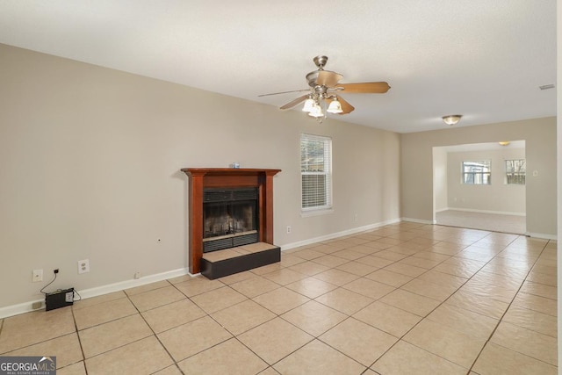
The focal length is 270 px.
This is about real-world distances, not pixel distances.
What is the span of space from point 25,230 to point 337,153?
191 inches

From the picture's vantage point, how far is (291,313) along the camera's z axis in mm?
2482

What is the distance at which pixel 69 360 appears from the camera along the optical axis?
1.84 m

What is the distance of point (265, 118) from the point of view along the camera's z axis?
434 cm

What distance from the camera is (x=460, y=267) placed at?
3674 mm

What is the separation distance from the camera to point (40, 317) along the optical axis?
2418mm

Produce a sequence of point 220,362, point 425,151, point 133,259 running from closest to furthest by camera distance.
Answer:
point 220,362 < point 133,259 < point 425,151

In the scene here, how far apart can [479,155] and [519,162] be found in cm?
106

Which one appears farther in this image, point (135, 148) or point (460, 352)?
point (135, 148)

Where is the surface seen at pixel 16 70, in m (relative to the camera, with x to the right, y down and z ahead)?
(-2.45, -1.08, 2.46)

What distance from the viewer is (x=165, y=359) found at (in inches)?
72.9

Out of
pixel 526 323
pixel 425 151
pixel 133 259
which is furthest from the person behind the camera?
pixel 425 151

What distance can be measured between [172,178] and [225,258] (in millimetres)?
1230

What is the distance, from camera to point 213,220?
380cm

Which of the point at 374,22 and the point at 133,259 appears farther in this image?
the point at 133,259

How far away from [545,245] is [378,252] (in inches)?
125

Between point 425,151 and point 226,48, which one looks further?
point 425,151

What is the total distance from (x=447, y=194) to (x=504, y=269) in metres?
7.34

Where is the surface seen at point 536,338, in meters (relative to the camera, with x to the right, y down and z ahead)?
(1.97, 1.16, 2.05)

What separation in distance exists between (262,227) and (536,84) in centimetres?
424

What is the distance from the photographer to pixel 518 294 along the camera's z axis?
2.81 metres

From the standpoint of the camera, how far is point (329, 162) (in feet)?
18.0

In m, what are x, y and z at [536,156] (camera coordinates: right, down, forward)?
(5.23, -0.63, 5.43)
